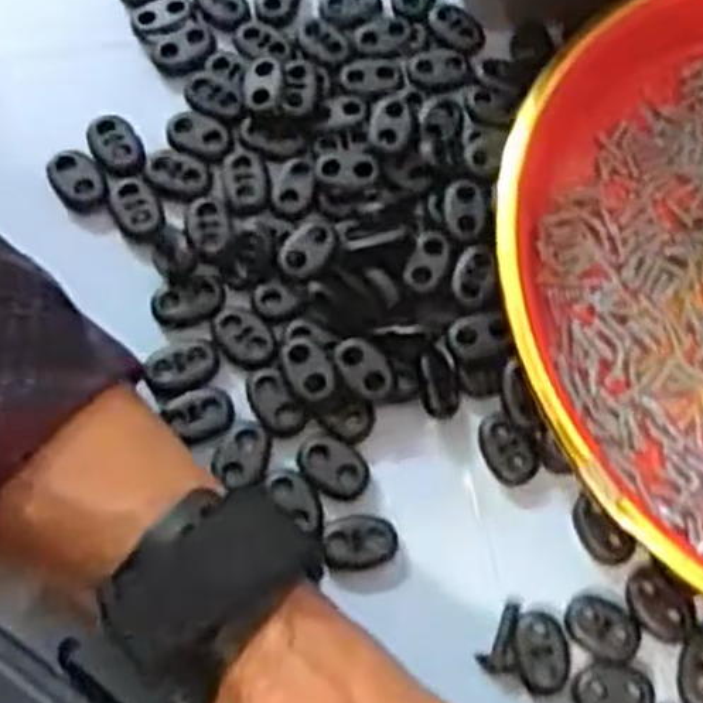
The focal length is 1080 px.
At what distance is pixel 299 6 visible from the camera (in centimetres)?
36.6

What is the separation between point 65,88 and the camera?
377 millimetres

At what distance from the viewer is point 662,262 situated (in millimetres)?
318

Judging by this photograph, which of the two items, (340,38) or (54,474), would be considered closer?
(54,474)

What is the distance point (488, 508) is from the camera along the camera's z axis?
31.7 centimetres

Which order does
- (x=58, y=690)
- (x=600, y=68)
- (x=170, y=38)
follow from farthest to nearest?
(x=170, y=38)
(x=600, y=68)
(x=58, y=690)

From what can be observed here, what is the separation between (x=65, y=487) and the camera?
271 millimetres

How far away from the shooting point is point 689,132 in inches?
13.18

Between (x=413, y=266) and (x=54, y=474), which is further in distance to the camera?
(x=413, y=266)

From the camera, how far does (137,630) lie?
9.92 inches

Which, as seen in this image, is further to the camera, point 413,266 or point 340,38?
point 340,38

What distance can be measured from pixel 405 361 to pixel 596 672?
102 mm

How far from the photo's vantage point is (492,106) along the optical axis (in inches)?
13.73

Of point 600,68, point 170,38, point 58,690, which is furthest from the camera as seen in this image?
point 170,38

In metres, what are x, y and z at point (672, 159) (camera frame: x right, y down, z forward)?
(0.103, -0.062, 0.332)

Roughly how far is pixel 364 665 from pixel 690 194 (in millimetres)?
173

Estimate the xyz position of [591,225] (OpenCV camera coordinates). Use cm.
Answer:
(7.4, -3.9, 32.2)

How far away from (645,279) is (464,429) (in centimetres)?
7.1

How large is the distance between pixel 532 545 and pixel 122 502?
0.116 meters

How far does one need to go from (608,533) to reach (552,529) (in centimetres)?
1.6

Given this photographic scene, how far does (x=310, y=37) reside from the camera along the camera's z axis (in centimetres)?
36.2

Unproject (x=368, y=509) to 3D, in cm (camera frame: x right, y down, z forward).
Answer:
(0.6, 4.4, 31.4)

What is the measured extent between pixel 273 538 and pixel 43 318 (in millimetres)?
83
